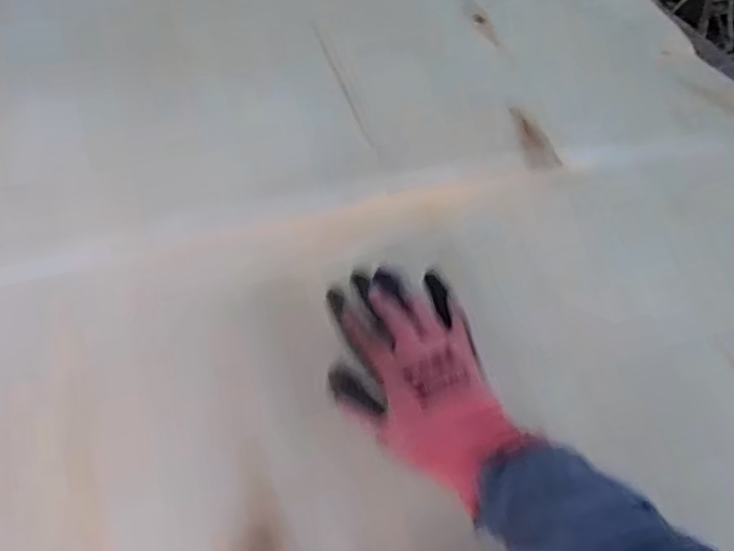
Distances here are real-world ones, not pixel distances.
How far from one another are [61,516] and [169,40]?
572 millimetres

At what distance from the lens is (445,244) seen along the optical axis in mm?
631

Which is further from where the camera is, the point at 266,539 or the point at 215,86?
the point at 215,86

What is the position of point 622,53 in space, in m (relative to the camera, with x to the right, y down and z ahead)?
(0.332, -0.289, 0.798)

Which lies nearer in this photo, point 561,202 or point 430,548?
point 430,548

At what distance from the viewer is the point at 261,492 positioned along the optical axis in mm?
472

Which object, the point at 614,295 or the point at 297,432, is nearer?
the point at 297,432

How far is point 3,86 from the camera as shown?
0.69 m

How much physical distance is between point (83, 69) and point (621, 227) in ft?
2.04

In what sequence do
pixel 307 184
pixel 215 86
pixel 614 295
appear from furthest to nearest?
pixel 215 86
pixel 307 184
pixel 614 295

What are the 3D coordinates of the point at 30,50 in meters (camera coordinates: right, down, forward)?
(-0.391, -0.263, 0.732)

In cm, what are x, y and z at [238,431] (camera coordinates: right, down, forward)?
(-9.2, 10.9, 49.4)

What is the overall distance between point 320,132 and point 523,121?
228 mm

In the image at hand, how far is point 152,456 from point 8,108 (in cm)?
42.5

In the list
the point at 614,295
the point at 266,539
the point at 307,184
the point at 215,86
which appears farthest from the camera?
the point at 215,86

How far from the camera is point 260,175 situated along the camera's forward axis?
701mm

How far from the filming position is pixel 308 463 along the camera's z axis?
47.3cm

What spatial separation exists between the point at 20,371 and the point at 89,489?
117 mm

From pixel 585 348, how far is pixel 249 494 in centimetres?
31.5

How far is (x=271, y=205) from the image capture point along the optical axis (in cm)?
67.8

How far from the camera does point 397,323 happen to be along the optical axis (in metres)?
0.46

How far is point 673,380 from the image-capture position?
0.57m

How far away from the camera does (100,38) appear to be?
777 millimetres
